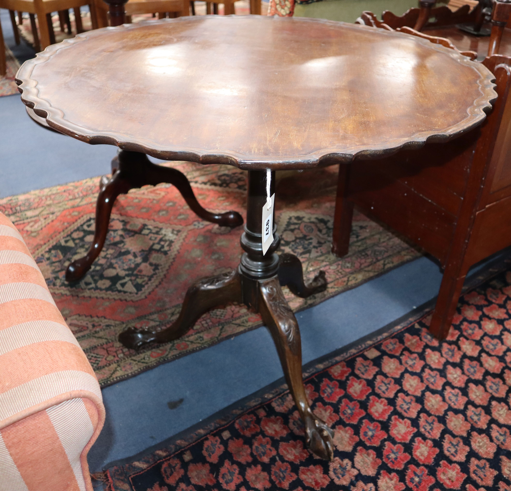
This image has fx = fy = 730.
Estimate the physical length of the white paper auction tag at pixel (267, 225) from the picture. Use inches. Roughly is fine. 4in
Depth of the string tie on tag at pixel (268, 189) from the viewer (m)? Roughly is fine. 1.23m
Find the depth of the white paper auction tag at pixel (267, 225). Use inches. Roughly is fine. 49in
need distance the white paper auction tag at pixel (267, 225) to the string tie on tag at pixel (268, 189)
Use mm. 61mm
